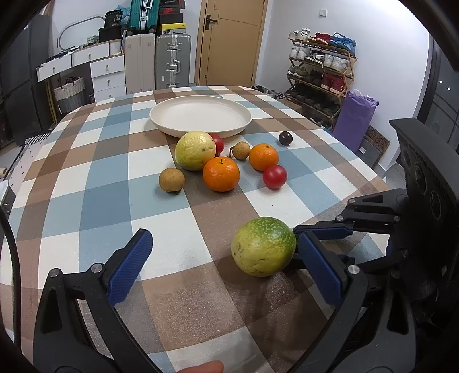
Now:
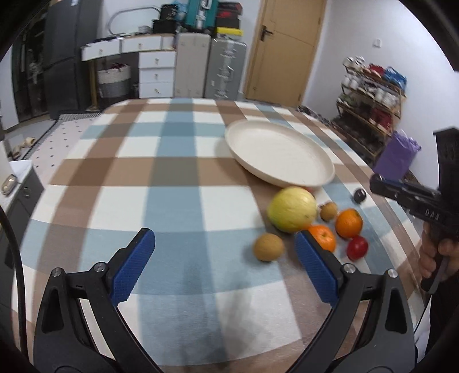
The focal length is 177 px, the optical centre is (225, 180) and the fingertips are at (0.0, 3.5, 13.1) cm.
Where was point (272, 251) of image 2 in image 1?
[170, 179]
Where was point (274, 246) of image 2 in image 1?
[171, 175]
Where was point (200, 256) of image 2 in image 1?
[121, 197]
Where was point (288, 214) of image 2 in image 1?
[187, 152]
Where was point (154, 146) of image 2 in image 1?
[98, 134]
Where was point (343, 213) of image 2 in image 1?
[254, 148]
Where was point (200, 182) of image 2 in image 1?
[130, 149]
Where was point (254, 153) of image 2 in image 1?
[176, 121]
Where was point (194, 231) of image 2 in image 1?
[120, 181]
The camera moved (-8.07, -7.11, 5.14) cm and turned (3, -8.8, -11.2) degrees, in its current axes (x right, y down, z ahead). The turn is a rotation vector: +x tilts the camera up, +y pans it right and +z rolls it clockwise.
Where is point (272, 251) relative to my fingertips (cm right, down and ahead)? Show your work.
Match in image 1: (170, 179)
Lens distortion: too large to triangulate
Depth by eye ≈ 16.2 cm
Right of the camera ≈ 4.7 cm
Down from the camera ≈ 7.1 cm
From the fingertips = (right, down, depth) - fingertips = (4.7, 7.1, 16.2) - (0.0, 3.5, 13.1) = (4.7, 3.6, 3.1) cm
If I closed now, would that point be between the fingertips? no
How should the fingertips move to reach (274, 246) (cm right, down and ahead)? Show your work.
Match in image 1: (171, 175)
Lens distortion: too large to triangulate
Depth by eye ≈ 16.5 cm
Right of the camera ≈ 5.0 cm
Down from the camera ≈ 6.7 cm
From the fingertips = (right, down, depth) - fingertips = (5.0, 6.7, 16.5) - (0.0, 3.5, 13.1) = (5.0, 3.2, 3.4) cm
If I closed now, would that point be between the fingertips? no
